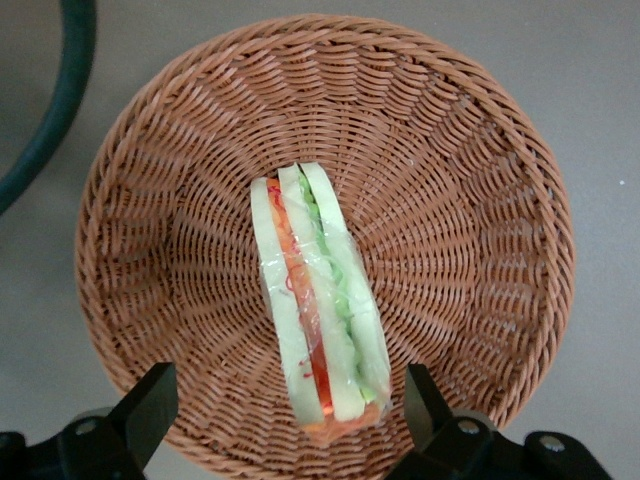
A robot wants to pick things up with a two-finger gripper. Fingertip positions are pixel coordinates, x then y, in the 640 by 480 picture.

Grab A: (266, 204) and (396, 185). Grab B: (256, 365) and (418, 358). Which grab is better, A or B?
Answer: B

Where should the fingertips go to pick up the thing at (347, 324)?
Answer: [[258, 379], [417, 317]]

